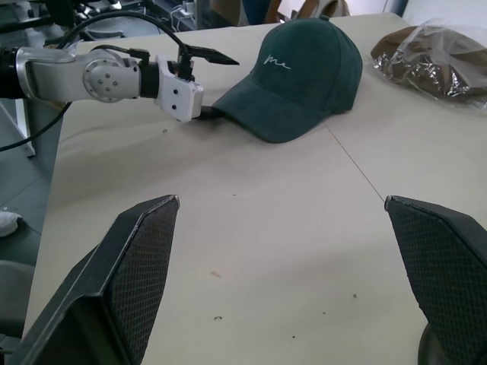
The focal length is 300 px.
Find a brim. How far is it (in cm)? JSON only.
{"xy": [276, 119], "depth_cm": 44.0}
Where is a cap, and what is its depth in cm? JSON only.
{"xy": [303, 80], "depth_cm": 44.2}
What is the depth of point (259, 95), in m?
0.453
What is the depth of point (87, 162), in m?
0.400
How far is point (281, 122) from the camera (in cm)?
44.1
